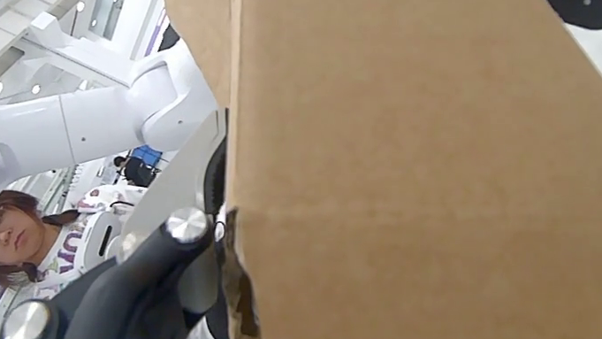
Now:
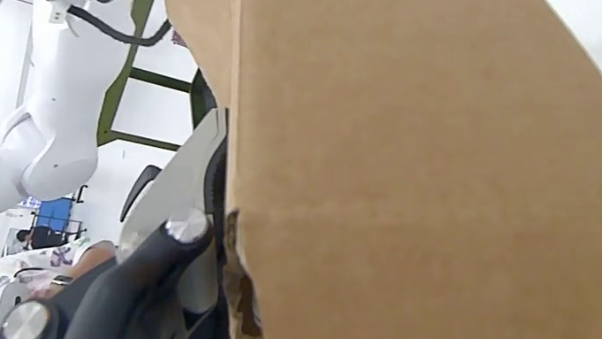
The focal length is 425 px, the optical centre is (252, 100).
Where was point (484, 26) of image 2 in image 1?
moved
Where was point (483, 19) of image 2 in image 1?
moved
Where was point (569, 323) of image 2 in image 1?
on the gripper
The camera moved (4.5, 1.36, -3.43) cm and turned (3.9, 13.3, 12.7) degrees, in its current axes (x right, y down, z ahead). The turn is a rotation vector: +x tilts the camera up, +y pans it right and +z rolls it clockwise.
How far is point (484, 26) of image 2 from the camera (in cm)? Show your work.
In image 1: it moved, so can't triangulate
Estimated depth ≈ 9.9 cm
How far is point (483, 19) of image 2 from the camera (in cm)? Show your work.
In image 1: it moved, so can't triangulate
Estimated depth ≈ 10.1 cm
